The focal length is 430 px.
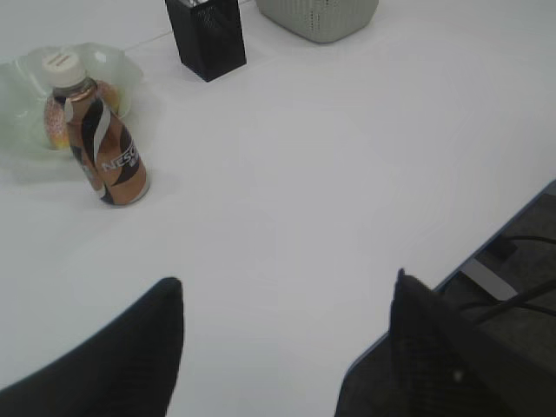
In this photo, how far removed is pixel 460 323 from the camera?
3.61 inches

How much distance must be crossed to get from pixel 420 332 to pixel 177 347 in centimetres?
6.1

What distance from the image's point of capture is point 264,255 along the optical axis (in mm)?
415

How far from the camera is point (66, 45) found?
0.680 metres

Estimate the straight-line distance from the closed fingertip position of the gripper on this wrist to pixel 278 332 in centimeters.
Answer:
26.0

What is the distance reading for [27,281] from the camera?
0.410m

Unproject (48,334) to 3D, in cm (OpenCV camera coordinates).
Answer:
(-20.0, 12.2, 37.5)

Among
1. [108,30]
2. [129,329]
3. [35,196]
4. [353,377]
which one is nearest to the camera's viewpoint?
[129,329]

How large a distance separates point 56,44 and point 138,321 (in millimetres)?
730

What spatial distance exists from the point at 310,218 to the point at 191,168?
0.156 m

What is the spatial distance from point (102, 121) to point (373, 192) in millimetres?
278

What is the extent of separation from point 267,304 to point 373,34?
472 mm

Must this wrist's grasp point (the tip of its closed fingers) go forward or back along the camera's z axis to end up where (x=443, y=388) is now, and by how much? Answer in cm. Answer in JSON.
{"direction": "back", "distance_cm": 3.4}

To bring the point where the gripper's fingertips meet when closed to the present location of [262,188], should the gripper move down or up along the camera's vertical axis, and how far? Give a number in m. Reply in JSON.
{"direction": "up", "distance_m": 0.038}

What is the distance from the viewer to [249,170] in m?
0.490

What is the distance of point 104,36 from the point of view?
0.700 m

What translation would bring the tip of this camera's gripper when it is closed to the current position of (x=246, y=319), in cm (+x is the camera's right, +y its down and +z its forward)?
(-3.0, 7.8, 25.4)

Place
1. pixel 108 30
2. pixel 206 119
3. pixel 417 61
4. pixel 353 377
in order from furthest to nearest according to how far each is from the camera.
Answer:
1. pixel 108 30
2. pixel 417 61
3. pixel 206 119
4. pixel 353 377

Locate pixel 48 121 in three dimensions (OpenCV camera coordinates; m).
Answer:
(-0.261, -0.082, 0.489)

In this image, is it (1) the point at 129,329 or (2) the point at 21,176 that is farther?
(2) the point at 21,176

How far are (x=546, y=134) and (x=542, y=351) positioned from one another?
34.18 inches

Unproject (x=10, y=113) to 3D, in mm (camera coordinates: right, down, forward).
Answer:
(-344, -104, 555)

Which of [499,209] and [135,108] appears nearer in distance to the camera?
[499,209]

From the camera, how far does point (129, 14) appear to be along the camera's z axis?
0.743 m

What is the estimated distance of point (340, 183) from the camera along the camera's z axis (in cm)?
47.0

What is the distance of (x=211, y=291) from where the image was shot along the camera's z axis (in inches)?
15.47

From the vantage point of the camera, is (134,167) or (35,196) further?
(35,196)
